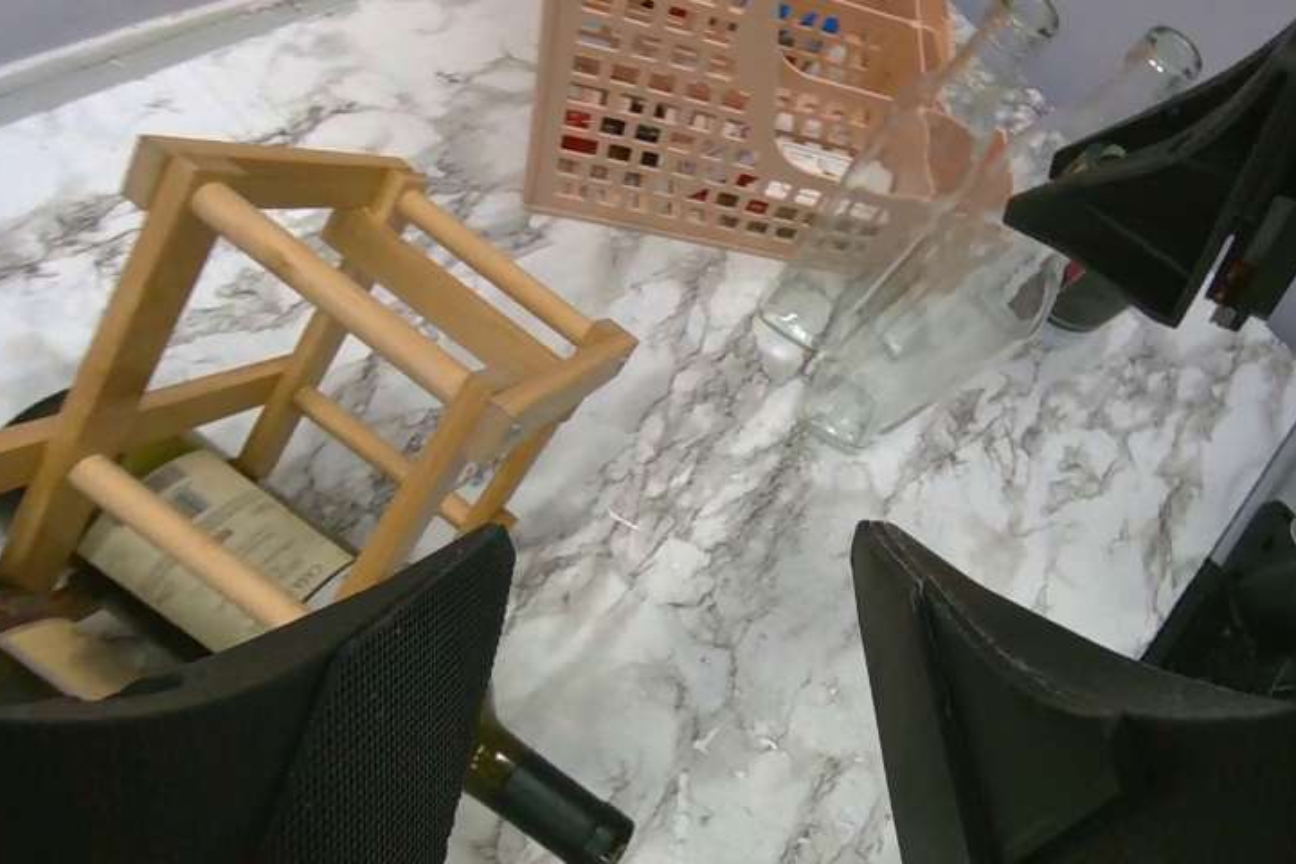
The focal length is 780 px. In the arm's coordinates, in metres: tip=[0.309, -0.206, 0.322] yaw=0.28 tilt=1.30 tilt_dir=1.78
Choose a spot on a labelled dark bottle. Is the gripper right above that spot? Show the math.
Labelled dark bottle: at (517, 783)
Going straight down, the gripper lands at: (545, 700)
Offset right in the picture ≈ -0.015 m
Offset up in the picture ≈ -0.041 m
Picture right, in the arm's axes = (cos(yaw), sin(yaw)) = (cos(0.28), sin(0.28)) = (0.961, 0.276)
Picture up, in the arm's axes = (-sin(yaw), cos(yaw)) = (-0.276, 0.961)
Move = offset right × picture right + offset up × picture up = -0.015 × (0.961, 0.276) + (-0.041) × (-0.276, 0.961) = (-0.003, -0.044) m
Goal = tip + move = (0.309, -0.206) + (-0.003, -0.044) = (0.306, -0.250) m
Length of the move = √((-0.003)² + (-0.044)²) = 0.044 m
Lined up (within 0.02 m)? 0.044 ≥ 0.02, so no
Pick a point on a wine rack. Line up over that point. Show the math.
Wine rack: at (204, 184)
Going straight down, the gripper lands at: (545, 700)
Offset right in the picture ≈ -0.126 m
Offset up in the picture ≈ 0.113 m
Picture right, in the arm's axes = (cos(yaw), sin(yaw)) = (cos(0.28), sin(0.28)) = (0.961, 0.276)
Picture up, in the arm's axes = (-sin(yaw), cos(yaw)) = (-0.276, 0.961)
Move = offset right × picture right + offset up × picture up = -0.126 × (0.961, 0.276) + 0.113 × (-0.276, 0.961) = (-0.152, 0.074) m
Goal = tip + move = (0.309, -0.206) + (-0.152, 0.074) = (0.157, -0.132) m
Length of the move = √((-0.152)² + 0.074²) = 0.169 m
Lined up to begin with (within 0.02 m)? 0.169 ≥ 0.02, so no
